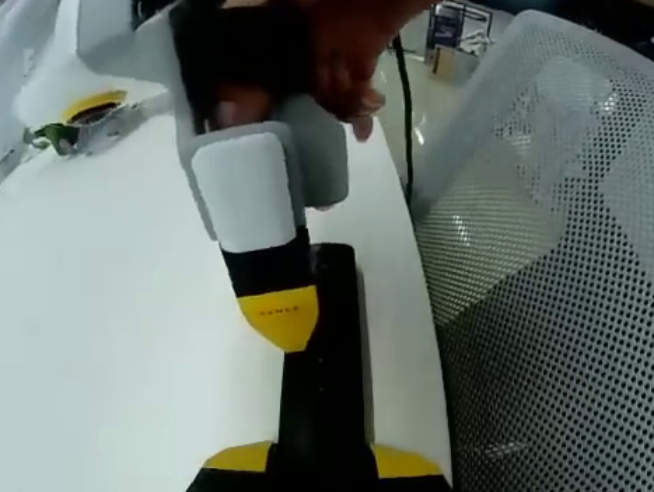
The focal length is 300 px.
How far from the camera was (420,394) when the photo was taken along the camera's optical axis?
5.11 inches

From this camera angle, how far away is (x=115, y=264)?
19.7 centimetres

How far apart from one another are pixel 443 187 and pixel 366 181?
70mm

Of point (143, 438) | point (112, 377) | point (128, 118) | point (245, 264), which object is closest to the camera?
point (245, 264)

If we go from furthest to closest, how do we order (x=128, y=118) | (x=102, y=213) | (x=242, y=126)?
(x=128, y=118)
(x=102, y=213)
(x=242, y=126)

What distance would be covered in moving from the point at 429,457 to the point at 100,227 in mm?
328

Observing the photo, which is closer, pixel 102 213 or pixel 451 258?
pixel 451 258

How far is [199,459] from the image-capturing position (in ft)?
0.34

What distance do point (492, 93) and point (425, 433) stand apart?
0.750 ft

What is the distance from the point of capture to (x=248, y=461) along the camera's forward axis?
0.08 m

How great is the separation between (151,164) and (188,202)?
0.439 ft

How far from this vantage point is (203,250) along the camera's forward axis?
0.669ft

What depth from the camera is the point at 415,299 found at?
173 millimetres

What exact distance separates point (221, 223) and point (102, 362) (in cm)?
15.3

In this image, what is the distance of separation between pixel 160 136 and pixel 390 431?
1.580 ft

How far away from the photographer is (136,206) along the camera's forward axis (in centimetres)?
25.3

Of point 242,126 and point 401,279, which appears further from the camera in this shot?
point 401,279

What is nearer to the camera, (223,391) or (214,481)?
(214,481)

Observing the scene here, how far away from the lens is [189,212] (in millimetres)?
238

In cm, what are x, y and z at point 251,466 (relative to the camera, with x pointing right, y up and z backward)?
(-2.5, -7.0, -7.4)

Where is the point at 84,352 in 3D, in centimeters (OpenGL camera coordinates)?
(-16.4, -6.2, -14.0)

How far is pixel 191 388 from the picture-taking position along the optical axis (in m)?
0.13

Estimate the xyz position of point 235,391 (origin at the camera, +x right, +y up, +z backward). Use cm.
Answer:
(-4.6, -7.2, -13.1)
